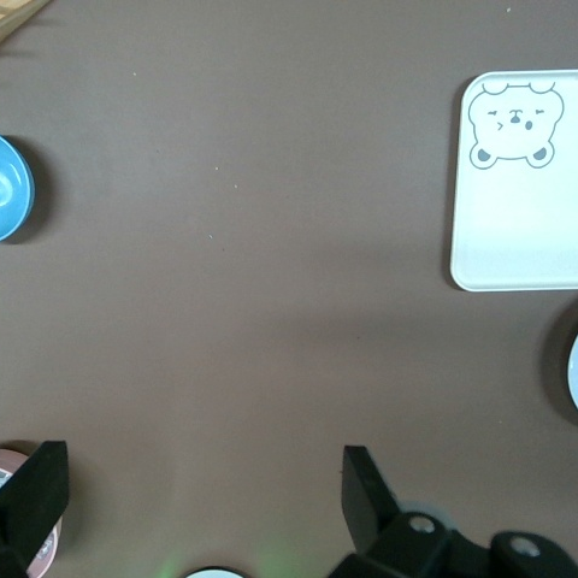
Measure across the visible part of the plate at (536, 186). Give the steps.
True size ~ 26.9 cm
Edge pixels: (534, 71), (534, 289)
Apparent size = 289 - 71 = 218 px
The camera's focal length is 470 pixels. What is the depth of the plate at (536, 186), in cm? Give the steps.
Depth = focal length * true size / apparent size = 470 * 26.9 / 218 = 58.0 cm
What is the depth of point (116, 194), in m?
0.594
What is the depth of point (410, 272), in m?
0.609
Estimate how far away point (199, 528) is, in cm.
69.0
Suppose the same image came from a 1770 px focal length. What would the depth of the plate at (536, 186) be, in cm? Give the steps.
Depth = focal length * true size / apparent size = 1770 * 26.9 / 218 = 218.4 cm
